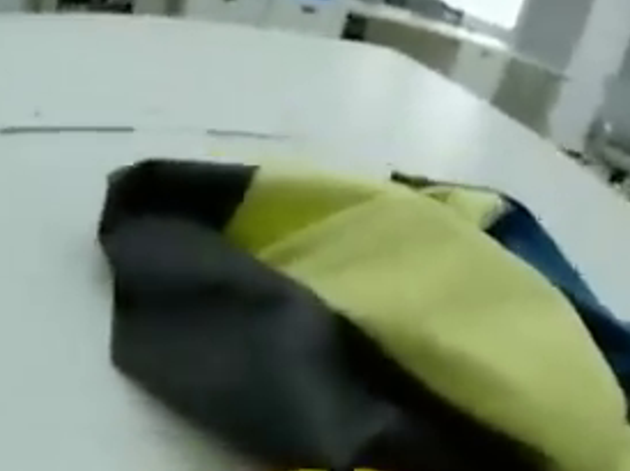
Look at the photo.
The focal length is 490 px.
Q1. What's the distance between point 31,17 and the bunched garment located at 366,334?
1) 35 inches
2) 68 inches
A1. 1)

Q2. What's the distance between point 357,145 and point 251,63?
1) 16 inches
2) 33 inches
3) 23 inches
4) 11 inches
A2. 4)

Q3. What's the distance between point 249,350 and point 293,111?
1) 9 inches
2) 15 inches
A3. 2)

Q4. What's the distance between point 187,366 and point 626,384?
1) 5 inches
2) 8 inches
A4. 2)

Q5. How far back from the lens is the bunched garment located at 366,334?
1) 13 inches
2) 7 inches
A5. 2)

